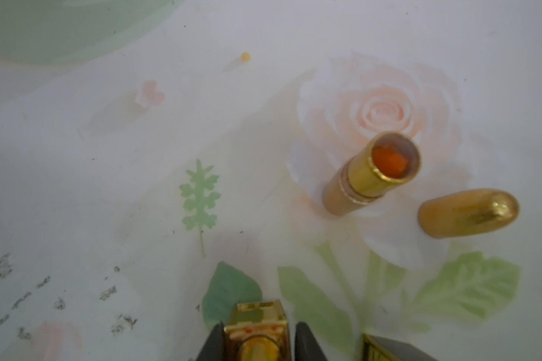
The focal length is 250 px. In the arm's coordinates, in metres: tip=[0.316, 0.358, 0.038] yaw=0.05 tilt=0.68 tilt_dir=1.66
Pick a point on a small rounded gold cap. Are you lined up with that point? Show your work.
Small rounded gold cap: pixel (475, 211)
Going straight down, the gripper lands at: (261, 333)
Gap right in the picture: about 0.087 m
Gap up in the picture: about 0.044 m
Picture right, in the arm's axes = (cos(yaw), sin(yaw)) = (cos(0.05), sin(0.05)) = (0.999, 0.050)
Picture up, in the arm's axes = (-sin(yaw), cos(yaw)) = (-0.050, 0.999)
Move = gap right * picture right + gap up * picture up = 0.087 * (0.999, 0.050) + 0.044 * (-0.050, 0.999) = (0.085, 0.048) m
Target = tip + move = (0.316, 0.358) + (0.085, 0.048) = (0.401, 0.406) m
Length of the move = sqrt(0.085^2 + 0.048^2) = 0.098 m
Lined up (within 0.02 m)? 0.098 >= 0.02, so no
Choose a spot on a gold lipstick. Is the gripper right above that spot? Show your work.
Gold lipstick: pixel (385, 166)
Going straight down, the gripper lands at: (261, 333)
Gap right in the picture: about 0.040 m
Gap up in the picture: about 0.053 m
Picture right, in the arm's axes = (cos(yaw), sin(yaw)) = (cos(0.05), sin(0.05)) = (0.999, 0.050)
Picture up, in the arm's axes = (-sin(yaw), cos(yaw)) = (-0.050, 0.999)
Move = gap right * picture right + gap up * picture up = 0.040 * (0.999, 0.050) + 0.053 * (-0.050, 0.999) = (0.037, 0.055) m
Target = tip + move = (0.316, 0.358) + (0.037, 0.055) = (0.353, 0.413) m
Length of the move = sqrt(0.037^2 + 0.055^2) = 0.066 m
Lined up (within 0.02 m)? 0.066 >= 0.02, so no
